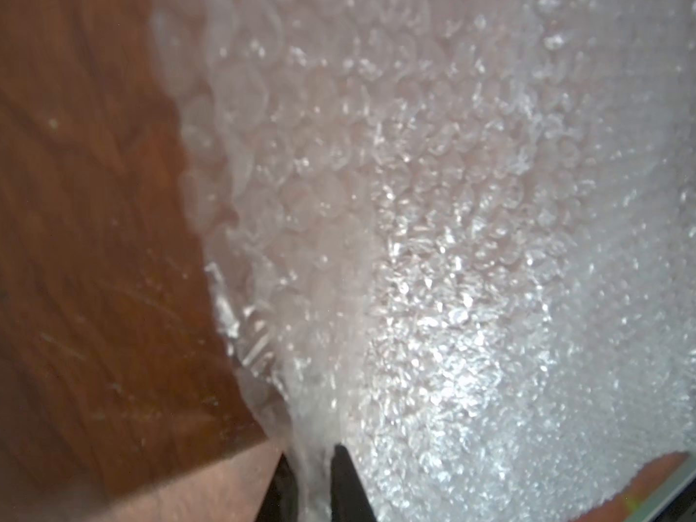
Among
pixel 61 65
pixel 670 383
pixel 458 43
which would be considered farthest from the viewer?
pixel 670 383

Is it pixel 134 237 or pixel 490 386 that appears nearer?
pixel 134 237

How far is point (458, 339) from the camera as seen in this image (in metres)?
0.116

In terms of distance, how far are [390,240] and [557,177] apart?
63 millimetres

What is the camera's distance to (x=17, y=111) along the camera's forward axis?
5.5cm

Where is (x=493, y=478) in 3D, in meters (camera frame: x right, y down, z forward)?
(0.063, 0.090, 0.149)

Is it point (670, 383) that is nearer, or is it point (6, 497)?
point (6, 497)

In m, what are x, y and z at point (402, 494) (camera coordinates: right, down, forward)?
(0.020, 0.084, 0.126)

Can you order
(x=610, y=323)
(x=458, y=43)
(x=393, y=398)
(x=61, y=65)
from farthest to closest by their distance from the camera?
(x=610, y=323) → (x=393, y=398) → (x=458, y=43) → (x=61, y=65)

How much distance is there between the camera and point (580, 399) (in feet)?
0.536

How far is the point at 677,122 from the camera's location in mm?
137

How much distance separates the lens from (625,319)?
0.526 ft

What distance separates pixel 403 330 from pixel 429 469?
0.199 feet

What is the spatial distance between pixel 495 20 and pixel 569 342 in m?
0.119

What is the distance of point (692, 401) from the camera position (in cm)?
23.9

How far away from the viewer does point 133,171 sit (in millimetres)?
66

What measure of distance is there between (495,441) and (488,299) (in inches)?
2.56

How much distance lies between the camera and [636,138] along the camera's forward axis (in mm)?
127

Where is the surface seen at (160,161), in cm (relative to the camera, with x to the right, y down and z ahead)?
(-4.1, -2.0, 6.8)

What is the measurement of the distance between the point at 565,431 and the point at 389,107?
170mm

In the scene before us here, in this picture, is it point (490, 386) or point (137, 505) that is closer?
point (137, 505)

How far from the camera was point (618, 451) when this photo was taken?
0.205 m
